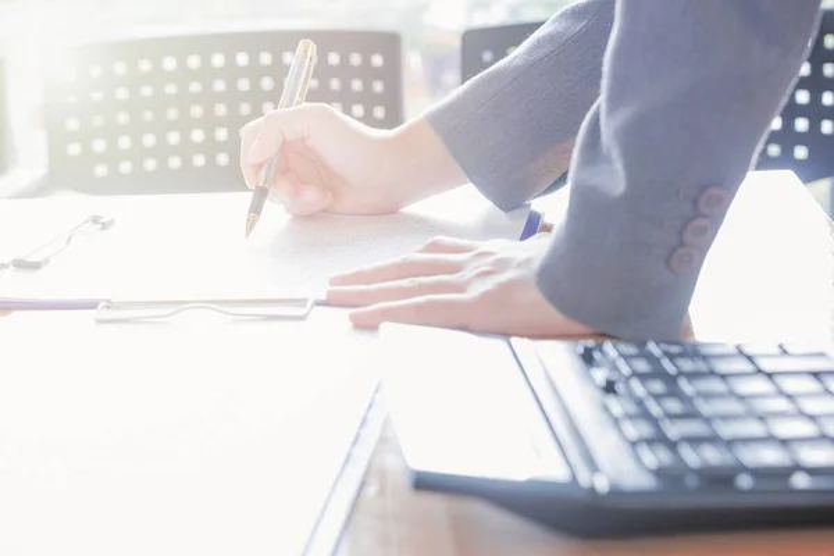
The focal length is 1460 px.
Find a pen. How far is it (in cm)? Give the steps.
Location: (285, 102)
Opposite edges: (246, 235), (310, 41)
Apparent span = √((310 − 246)² + (235 − 41)²) = 204 px
Physical span ≈ 14.2 cm
Distance = focal length × physical span ÷ apparent span = 1460 × 14.2 ÷ 204 = 101.6 cm
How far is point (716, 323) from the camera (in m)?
0.756
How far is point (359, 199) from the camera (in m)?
0.979
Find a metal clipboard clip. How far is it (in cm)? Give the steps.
Location: (206, 306)
Opposite edges: (97, 312), (317, 303)
Apparent span = √((317 − 97)² + (312 − 303)²) = 220 px
Physical span ≈ 11.8 cm
Distance = focal length × physical span ÷ apparent span = 1460 × 11.8 ÷ 220 = 78.3 cm
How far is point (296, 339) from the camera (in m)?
0.737
